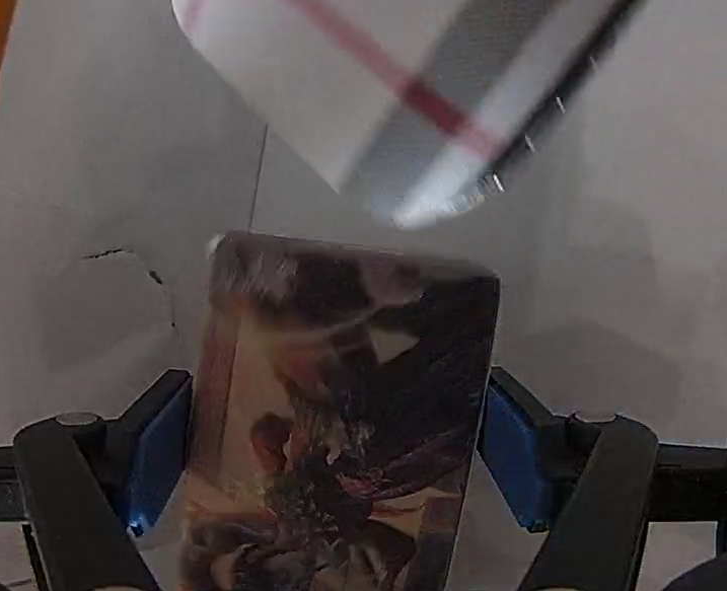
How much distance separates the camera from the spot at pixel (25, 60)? 137 mm
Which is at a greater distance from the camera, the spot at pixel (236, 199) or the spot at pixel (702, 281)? The spot at pixel (236, 199)
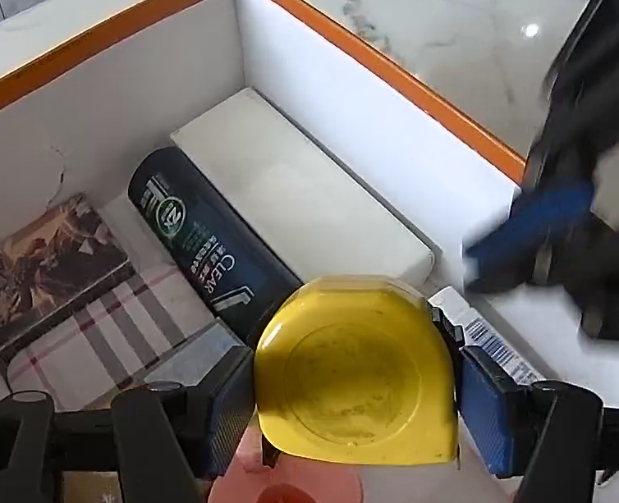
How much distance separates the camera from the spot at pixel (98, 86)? 284 mm
